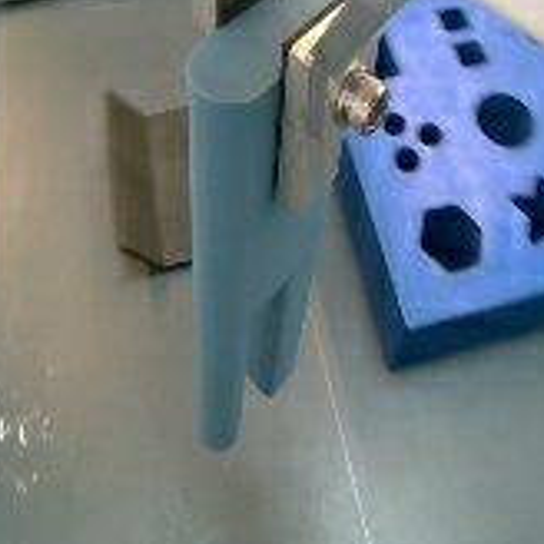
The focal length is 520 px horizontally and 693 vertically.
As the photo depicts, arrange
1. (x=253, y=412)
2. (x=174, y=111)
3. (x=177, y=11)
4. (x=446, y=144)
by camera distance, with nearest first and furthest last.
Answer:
(x=253, y=412) → (x=446, y=144) → (x=174, y=111) → (x=177, y=11)

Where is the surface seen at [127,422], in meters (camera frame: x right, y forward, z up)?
(-0.097, 0.344, -0.076)

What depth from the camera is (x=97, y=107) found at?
457 mm

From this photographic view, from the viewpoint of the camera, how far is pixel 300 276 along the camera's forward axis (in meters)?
0.194

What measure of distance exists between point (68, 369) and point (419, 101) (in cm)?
29.8

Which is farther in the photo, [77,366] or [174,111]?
[174,111]

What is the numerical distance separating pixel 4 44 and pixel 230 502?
0.398m

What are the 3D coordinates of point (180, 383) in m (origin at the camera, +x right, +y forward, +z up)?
(-0.063, 0.357, -0.057)

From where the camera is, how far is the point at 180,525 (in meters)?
0.320

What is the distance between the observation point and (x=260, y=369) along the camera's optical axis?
231mm

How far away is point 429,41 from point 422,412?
0.735 feet

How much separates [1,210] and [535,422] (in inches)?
16.30

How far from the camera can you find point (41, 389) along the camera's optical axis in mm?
351

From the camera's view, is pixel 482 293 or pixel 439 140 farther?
pixel 439 140

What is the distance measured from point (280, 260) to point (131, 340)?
8.73 inches

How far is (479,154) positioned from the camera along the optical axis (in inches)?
14.94

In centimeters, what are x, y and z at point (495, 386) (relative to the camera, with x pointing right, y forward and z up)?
(15.1, 36.4, -5.8)

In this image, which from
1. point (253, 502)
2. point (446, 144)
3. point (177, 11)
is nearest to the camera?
point (253, 502)

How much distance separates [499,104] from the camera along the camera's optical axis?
410mm

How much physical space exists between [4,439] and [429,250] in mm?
315

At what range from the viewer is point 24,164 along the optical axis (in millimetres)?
429

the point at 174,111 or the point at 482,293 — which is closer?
the point at 482,293

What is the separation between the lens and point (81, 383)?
0.354m
